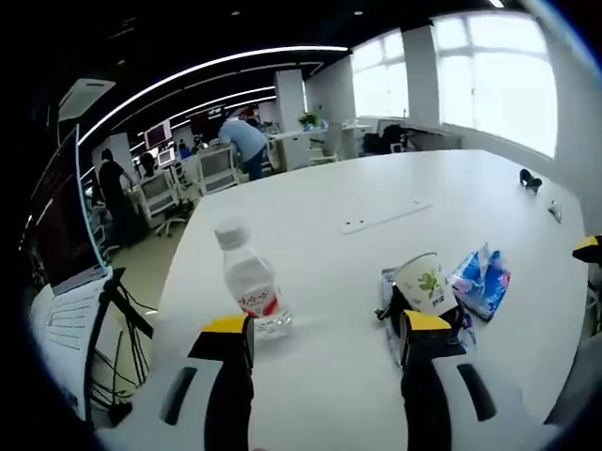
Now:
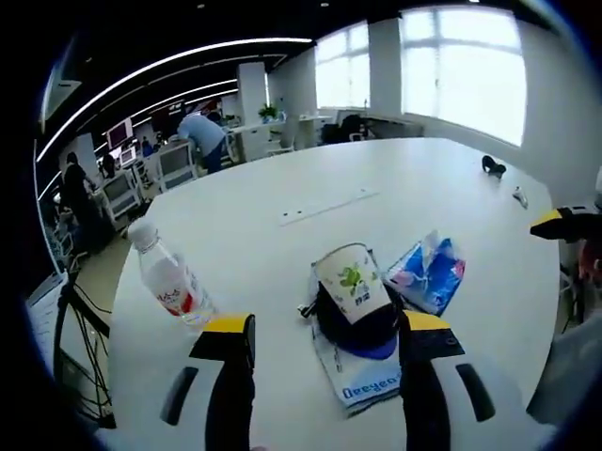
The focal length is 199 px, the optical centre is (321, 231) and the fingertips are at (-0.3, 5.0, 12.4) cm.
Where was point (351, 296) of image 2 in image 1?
[429, 298]
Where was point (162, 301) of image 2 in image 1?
[243, 303]
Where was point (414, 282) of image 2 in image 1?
[472, 288]
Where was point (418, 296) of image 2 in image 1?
[474, 301]
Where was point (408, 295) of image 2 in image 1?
[465, 300]
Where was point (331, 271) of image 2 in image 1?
[411, 276]
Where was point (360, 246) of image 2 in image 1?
[434, 255]
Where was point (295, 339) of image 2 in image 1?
[369, 340]
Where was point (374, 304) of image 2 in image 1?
[446, 306]
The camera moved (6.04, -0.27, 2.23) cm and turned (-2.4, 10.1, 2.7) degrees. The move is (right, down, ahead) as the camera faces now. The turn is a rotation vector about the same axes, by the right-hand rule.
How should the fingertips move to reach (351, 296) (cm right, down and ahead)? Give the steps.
Same point in image 1: (429, 298)
Lens distortion: too large to triangulate
Estimated depth ≈ 19.9 cm
Right of the camera ≈ 3.2 cm
Down from the camera ≈ 6.8 cm
From the fingertips = (right, down, depth) − fingertips = (3.2, 6.8, 19.9) − (-0.3, 5.0, 12.4) = (3.5, 1.8, 7.5) cm
Would closing now pinch that exact spot? no
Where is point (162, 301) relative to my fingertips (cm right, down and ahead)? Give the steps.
Same point in image 1: (243, 303)
Lens distortion: too large to triangulate
Estimated depth ≈ 15.4 cm
Right of the camera ≈ -17.2 cm
Down from the camera ≈ 7.5 cm
From the fingertips = (right, down, depth) − fingertips = (-17.2, 7.5, 15.4) − (-0.3, 5.0, 12.4) = (-16.9, 2.5, 3.0) cm
Would closing now pinch that exact spot? no
